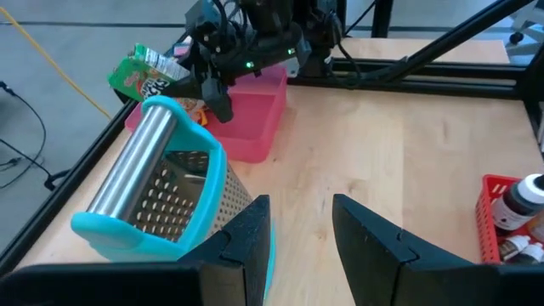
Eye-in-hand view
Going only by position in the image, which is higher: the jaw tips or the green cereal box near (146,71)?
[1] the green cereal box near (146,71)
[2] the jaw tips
[1]
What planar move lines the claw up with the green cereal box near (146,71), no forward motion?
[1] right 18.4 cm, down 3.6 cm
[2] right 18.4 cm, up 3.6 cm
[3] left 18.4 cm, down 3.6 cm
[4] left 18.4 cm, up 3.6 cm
[4]
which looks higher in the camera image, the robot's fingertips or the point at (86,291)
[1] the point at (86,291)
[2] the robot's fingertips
[2]
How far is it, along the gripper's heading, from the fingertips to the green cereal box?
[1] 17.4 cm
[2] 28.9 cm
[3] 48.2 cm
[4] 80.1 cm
[2]
